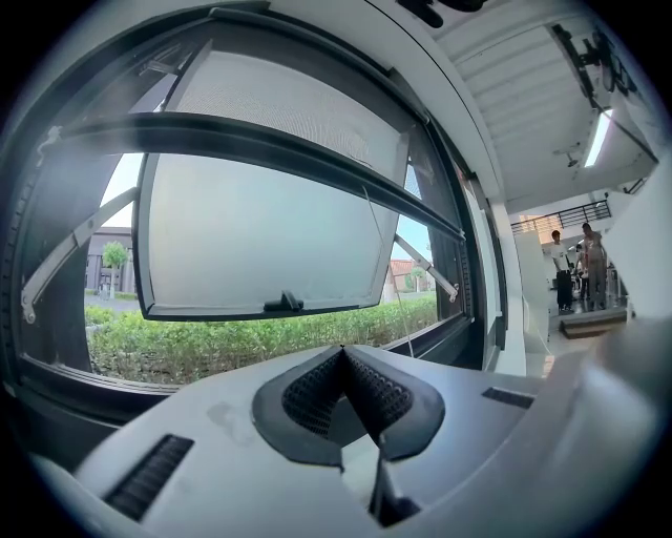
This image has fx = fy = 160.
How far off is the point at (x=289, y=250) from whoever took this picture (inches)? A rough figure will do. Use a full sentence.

The point at (x=289, y=250) appears at a camera distance of 17 inches.

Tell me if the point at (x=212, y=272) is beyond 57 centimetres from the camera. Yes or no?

No

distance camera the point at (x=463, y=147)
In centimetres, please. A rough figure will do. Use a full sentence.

The point at (x=463, y=147) is at a depth of 119 centimetres.

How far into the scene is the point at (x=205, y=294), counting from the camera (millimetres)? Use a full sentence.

The z-distance from the camera to the point at (x=205, y=294) is 336 millimetres.

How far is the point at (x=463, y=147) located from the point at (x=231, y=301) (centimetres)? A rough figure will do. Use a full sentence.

The estimated distance from the point at (x=231, y=301) to the point at (x=463, y=147) is 229 centimetres.

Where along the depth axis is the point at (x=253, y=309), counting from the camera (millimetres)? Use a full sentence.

The point at (x=253, y=309) has a depth from the camera of 405 millimetres.

